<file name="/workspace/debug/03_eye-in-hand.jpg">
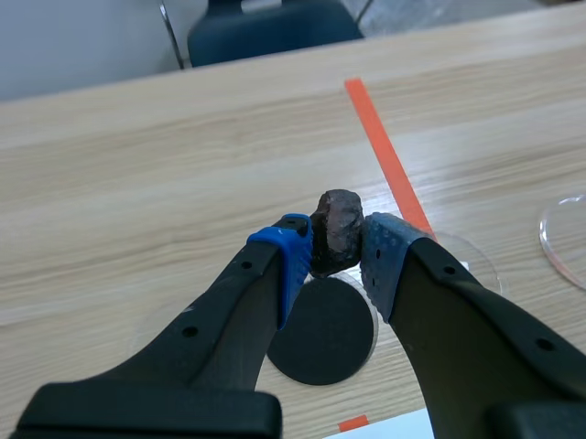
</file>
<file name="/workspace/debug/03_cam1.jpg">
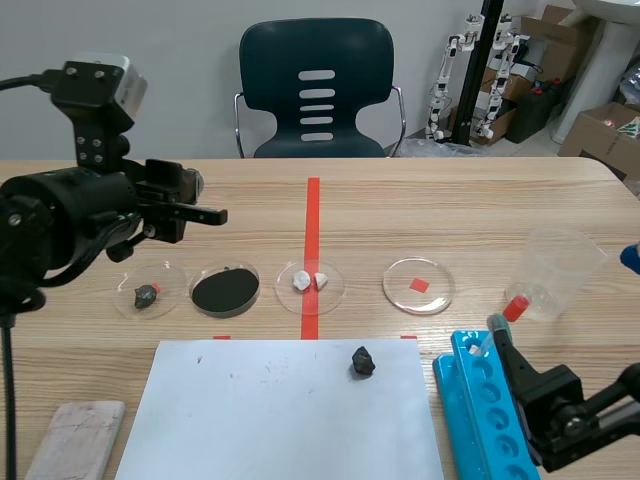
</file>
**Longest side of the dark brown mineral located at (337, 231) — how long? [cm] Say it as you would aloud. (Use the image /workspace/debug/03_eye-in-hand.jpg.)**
three centimetres

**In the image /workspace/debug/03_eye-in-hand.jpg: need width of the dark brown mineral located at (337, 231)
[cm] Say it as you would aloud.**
two centimetres

